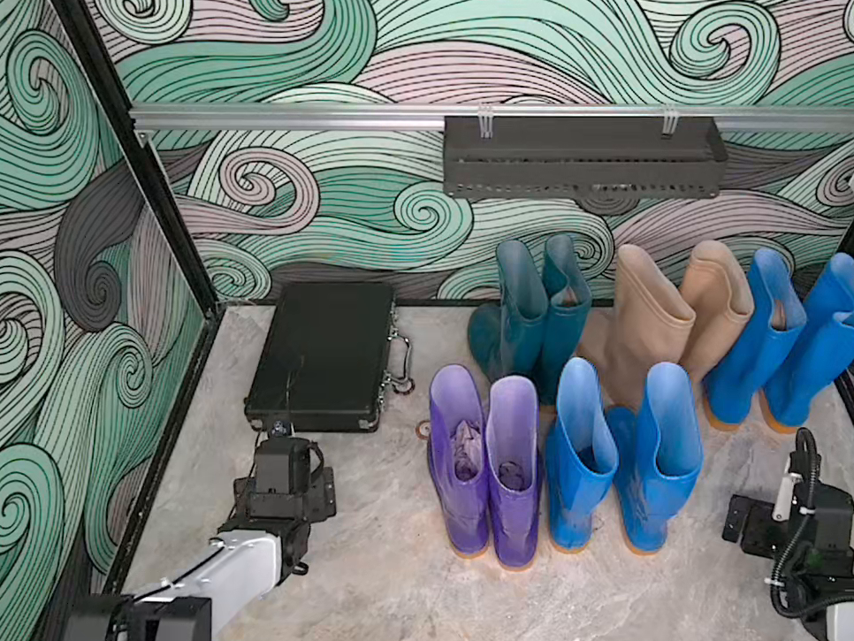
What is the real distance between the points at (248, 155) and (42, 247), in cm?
34.3
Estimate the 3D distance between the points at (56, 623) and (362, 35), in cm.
88.9
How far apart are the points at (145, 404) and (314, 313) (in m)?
0.313
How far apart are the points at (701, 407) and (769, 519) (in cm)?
27.7
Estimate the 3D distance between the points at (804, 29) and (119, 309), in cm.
108.2
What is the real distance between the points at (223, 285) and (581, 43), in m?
0.793
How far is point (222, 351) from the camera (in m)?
1.166
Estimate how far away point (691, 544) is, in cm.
92.5
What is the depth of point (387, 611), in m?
0.864
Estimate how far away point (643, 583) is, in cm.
89.2
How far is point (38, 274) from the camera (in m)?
0.810
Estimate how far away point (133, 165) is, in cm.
101.3
